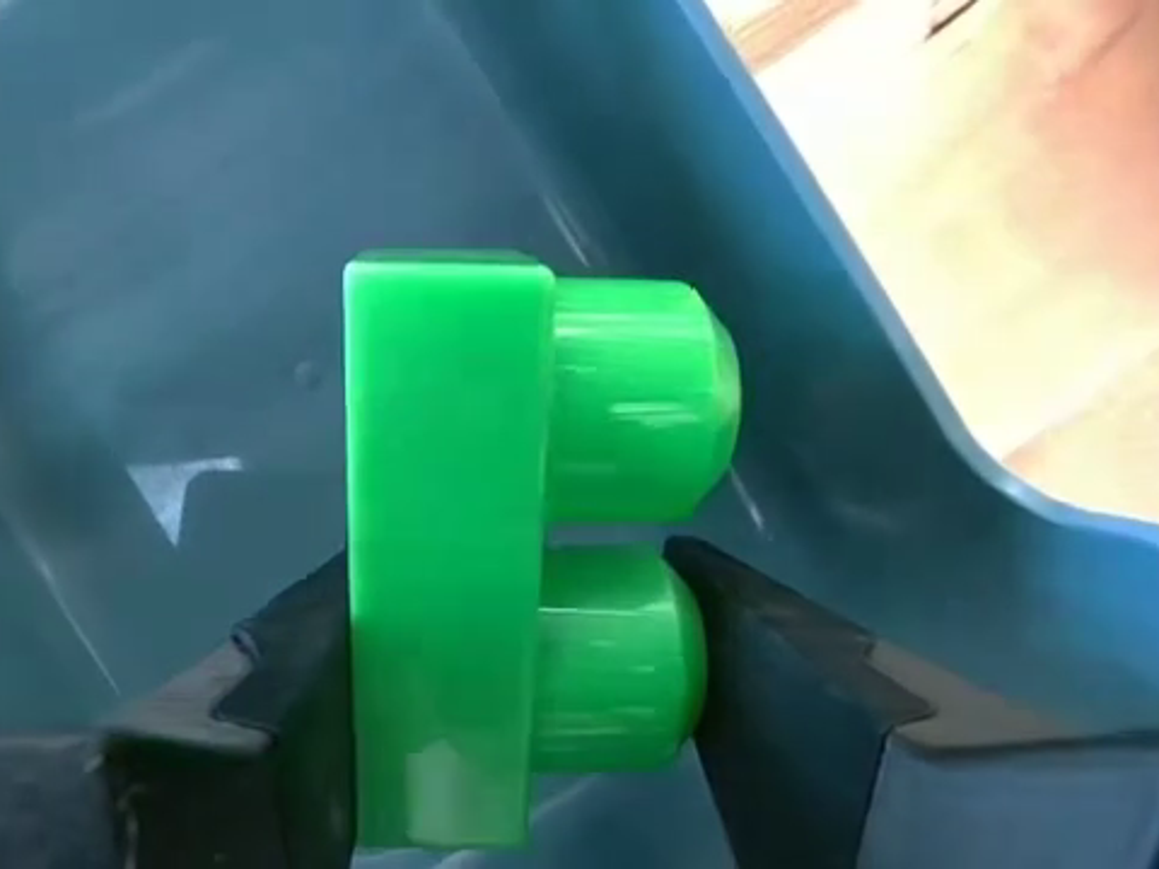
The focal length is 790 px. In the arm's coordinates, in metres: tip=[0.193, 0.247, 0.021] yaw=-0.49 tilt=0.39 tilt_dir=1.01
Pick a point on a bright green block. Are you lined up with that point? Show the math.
Bright green block: at (508, 556)
Where the gripper would land: (539, 578)
Offset right in the picture: about -0.006 m
Offset up in the picture: about 0.006 m
Picture right, in the arm's axes = (cos(yaw), sin(yaw)) = (cos(-0.49), sin(-0.49)) = (0.882, -0.471)
Picture up, in the arm's axes = (-sin(yaw), cos(yaw)) = (0.471, 0.882)
Move = offset right * picture right + offset up * picture up = -0.006 * (0.882, -0.471) + 0.006 * (0.471, 0.882) = (-0.002, 0.008) m
Goal = tip + move = (0.193, 0.247) + (-0.002, 0.008) = (0.191, 0.255) m
Length of the move = sqrt((-0.002)^2 + 0.008^2) = 0.008 m
Lined up (within 0.02 m)? 0.008 < 0.02, so yes
